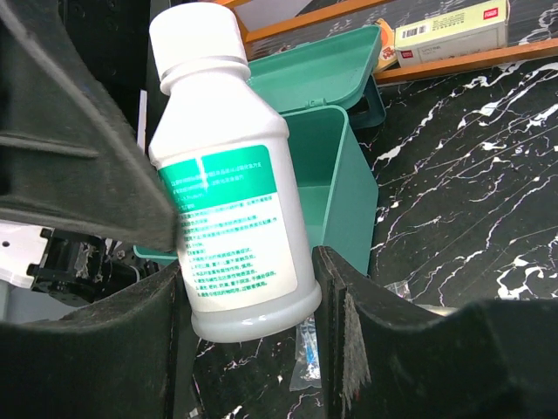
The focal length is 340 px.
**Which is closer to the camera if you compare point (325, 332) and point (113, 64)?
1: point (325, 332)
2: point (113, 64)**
1

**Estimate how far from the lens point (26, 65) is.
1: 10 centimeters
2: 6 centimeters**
1

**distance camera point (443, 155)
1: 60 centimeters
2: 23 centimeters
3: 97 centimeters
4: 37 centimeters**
4

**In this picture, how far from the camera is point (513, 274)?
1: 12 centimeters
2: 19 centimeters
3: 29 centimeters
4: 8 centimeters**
3

